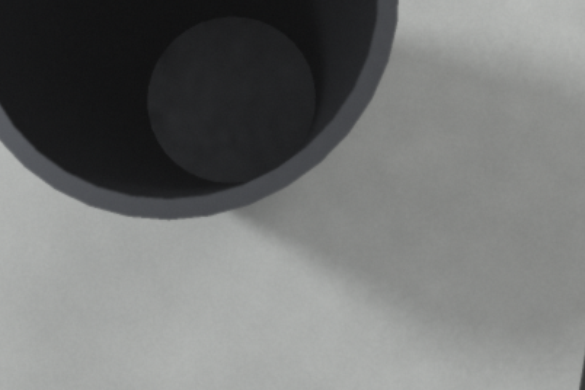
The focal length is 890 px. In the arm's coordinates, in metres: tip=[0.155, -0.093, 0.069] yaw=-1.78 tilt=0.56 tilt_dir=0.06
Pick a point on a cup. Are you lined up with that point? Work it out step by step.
Cup: pixel (178, 5)
Going straight down, the gripper lands at: (242, 319)
Gap right in the image ≈ -0.013 m
Gap up in the image ≈ 0.074 m
Image right, in the arm's axes = (cos(yaw), sin(yaw)) = (cos(-1.78), sin(-1.78)) = (-0.208, -0.978)
Image up, in the arm's axes = (-sin(yaw), cos(yaw)) = (0.978, -0.208)
Move = gap right * image right + gap up * image up = -0.013 * (-0.208, -0.978) + 0.074 * (0.978, -0.208) = (0.075, -0.003) m
Goal = tip + move = (0.155, -0.093) + (0.075, -0.003) = (0.230, -0.096) m
Length of the move = sqrt(0.075^2 + (-0.003)^2) = 0.075 m
Lined up (within 0.02 m)? 0.075 >= 0.02, so no
